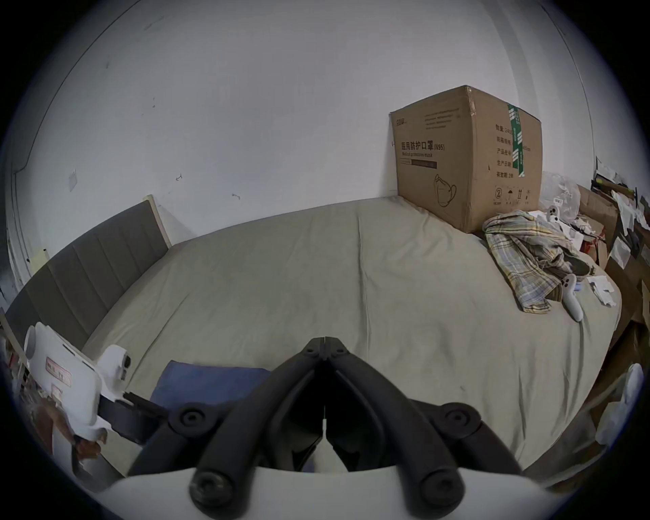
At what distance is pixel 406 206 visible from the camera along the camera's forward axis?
0.82 metres

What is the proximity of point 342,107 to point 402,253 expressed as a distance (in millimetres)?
849

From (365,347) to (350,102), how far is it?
1.09 metres

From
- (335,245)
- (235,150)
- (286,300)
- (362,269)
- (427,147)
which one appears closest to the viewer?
(286,300)

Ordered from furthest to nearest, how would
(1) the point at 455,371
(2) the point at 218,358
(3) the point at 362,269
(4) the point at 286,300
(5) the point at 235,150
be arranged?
1. (5) the point at 235,150
2. (3) the point at 362,269
3. (4) the point at 286,300
4. (2) the point at 218,358
5. (1) the point at 455,371

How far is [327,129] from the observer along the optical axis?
855 mm

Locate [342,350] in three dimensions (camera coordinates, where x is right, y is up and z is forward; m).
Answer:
(0.009, -0.047, 0.093)

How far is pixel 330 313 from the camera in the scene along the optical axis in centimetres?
34.5

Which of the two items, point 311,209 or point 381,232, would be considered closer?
point 381,232

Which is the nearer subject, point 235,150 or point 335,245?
point 335,245

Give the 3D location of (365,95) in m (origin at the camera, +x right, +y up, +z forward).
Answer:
(0.217, 0.882, 0.765)

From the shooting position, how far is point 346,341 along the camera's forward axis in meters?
0.29

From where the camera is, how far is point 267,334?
319 millimetres

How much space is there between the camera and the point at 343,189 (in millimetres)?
1024

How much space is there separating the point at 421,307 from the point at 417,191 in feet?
2.31

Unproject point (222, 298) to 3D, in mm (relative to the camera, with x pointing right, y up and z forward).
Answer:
(-257, -95, 435)

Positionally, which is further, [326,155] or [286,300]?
[326,155]

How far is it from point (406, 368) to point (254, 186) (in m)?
1.05

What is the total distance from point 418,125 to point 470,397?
92.0cm

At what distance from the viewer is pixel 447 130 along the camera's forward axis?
0.48m

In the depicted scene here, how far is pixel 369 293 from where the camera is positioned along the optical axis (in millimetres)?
376

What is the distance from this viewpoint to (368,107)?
0.80 metres

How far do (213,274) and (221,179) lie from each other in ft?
2.13
